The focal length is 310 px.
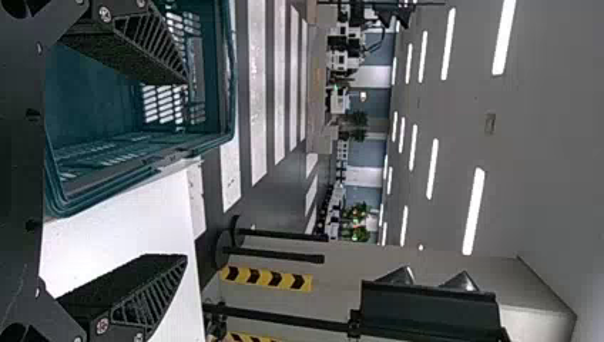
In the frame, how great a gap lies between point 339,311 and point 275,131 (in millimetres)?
2420

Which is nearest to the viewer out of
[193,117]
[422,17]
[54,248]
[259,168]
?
[54,248]

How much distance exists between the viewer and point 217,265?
8.326ft

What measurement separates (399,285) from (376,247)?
1.42 m

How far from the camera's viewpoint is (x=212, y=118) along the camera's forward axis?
449 mm

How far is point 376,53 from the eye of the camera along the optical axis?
34.910 ft

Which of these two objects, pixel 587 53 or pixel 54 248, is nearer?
pixel 54 248

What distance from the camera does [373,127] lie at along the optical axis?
36.082 ft

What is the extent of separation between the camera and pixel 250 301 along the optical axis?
104.68 inches

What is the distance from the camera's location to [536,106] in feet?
9.20

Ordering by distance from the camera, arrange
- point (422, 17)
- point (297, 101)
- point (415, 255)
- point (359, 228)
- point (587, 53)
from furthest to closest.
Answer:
point (359, 228)
point (422, 17)
point (297, 101)
point (415, 255)
point (587, 53)

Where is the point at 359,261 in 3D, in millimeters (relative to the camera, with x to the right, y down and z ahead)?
(530, 849, 2848)

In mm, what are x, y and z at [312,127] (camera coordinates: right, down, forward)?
(232, -929, 6840)

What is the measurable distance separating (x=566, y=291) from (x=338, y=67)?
24.662 feet

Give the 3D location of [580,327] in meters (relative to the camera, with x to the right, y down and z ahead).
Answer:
(1.934, 1.096, 2.137)

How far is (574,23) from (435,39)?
4.72 metres

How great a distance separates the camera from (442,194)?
18.004ft

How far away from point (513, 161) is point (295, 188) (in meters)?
3.55

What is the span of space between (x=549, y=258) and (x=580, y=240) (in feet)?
1.27

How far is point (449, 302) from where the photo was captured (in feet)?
5.43

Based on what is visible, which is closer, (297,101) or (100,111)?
(100,111)

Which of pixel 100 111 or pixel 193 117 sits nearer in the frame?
pixel 100 111

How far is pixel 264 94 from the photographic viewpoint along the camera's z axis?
356.2cm
